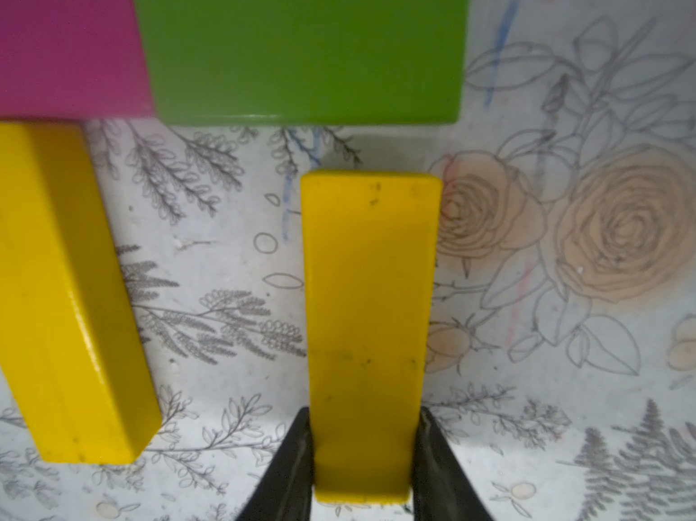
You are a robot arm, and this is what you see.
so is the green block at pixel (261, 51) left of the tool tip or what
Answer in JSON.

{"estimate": true}

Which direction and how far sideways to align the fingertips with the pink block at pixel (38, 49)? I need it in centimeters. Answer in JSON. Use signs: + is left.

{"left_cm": 6.3}

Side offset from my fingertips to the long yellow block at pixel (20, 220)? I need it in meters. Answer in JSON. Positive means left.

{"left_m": 0.080}

